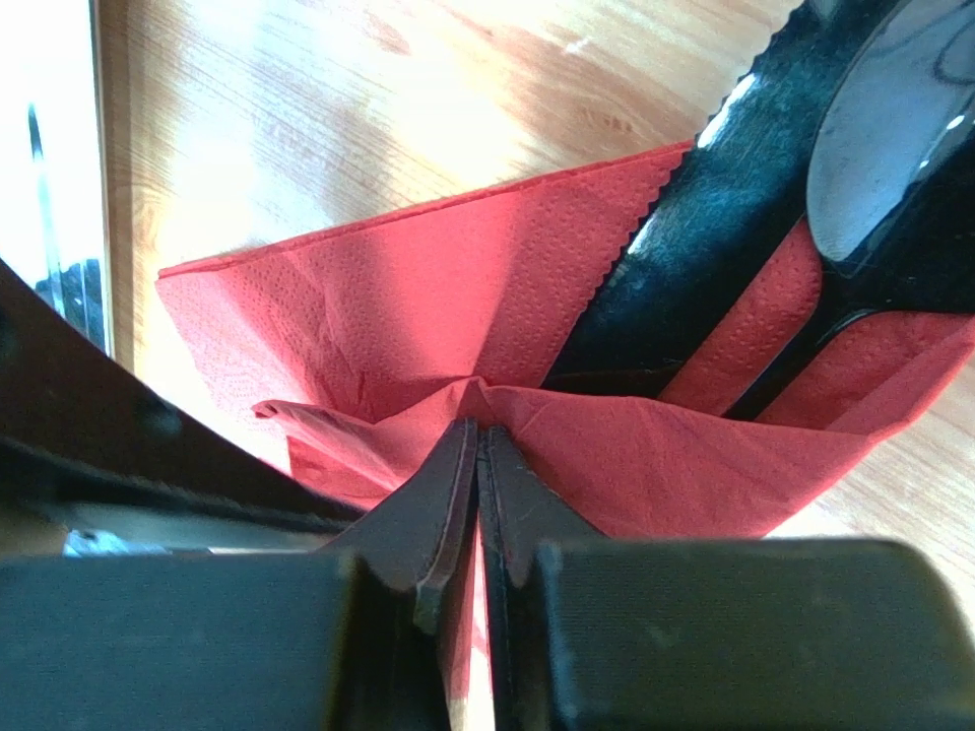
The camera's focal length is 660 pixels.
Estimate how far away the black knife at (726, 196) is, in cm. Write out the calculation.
True span ≈ 1.8 cm
Opposite edges: (681, 164), (783, 237)
Apparent span = √((783 − 681)² + (237 − 164)²) = 125 px
Depth = focal length × true span ÷ apparent span = 660 × 1.8 ÷ 125 = 9.5 cm
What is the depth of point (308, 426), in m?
0.178
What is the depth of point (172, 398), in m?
0.237
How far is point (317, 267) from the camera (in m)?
0.154
